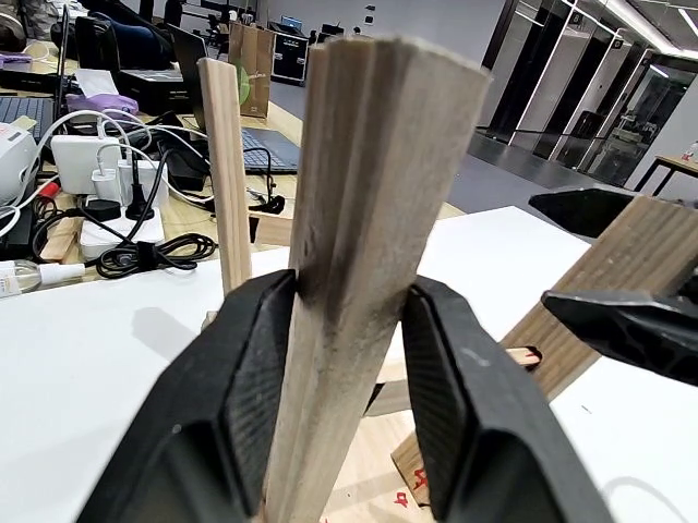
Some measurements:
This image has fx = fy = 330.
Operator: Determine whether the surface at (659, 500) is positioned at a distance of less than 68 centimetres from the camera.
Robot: yes
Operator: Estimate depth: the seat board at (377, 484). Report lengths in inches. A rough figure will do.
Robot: 10 inches
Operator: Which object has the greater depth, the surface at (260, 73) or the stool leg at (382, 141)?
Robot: the surface at (260, 73)
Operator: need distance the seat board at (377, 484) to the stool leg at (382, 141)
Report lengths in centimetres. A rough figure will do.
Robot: 27 centimetres
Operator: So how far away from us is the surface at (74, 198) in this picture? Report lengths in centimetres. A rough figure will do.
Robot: 49 centimetres
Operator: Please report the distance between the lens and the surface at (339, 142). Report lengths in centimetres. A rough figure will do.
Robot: 7 centimetres
